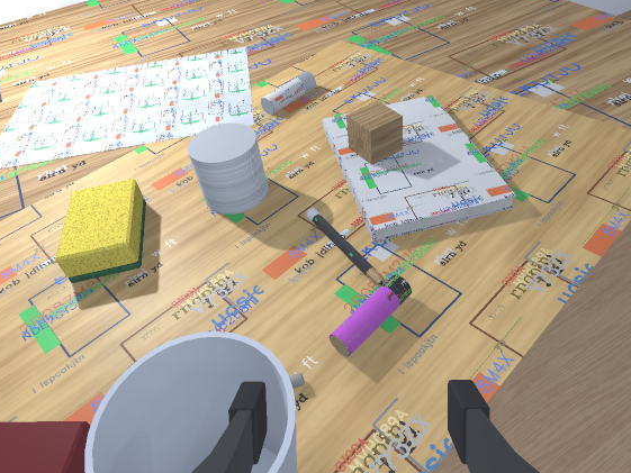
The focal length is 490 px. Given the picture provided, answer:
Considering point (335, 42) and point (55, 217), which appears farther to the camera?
point (335, 42)

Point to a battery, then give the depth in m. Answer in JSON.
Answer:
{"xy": [370, 315], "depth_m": 0.321}

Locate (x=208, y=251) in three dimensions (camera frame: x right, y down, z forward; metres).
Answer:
(-0.088, 0.012, 0.406)

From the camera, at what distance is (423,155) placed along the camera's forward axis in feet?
1.449

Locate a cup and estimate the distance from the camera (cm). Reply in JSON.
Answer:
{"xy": [189, 419], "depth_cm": 25.6}

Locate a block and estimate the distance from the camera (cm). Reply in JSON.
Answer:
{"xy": [27, 461], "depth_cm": 25.0}

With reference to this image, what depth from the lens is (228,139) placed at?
41.8 centimetres

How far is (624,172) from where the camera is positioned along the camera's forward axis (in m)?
0.415

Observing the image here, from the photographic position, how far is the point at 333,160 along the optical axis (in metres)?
0.475

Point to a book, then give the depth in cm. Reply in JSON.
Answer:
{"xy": [420, 174], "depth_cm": 42.3}

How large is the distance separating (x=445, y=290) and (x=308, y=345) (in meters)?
0.105

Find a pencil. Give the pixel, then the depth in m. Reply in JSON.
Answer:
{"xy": [344, 245], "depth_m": 0.380}

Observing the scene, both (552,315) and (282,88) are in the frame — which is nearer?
(552,315)

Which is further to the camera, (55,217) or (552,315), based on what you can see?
(55,217)

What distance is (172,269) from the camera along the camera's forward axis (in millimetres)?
396

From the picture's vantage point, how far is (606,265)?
1.177 meters

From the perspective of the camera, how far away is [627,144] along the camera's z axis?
44.1cm

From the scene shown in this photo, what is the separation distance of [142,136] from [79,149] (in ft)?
0.225

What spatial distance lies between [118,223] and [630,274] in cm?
117.9

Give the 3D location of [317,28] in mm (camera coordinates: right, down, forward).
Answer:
(3, -300, 707)

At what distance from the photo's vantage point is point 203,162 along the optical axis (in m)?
0.399

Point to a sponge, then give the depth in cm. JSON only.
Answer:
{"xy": [102, 232], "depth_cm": 39.3}

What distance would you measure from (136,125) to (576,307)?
1003 mm
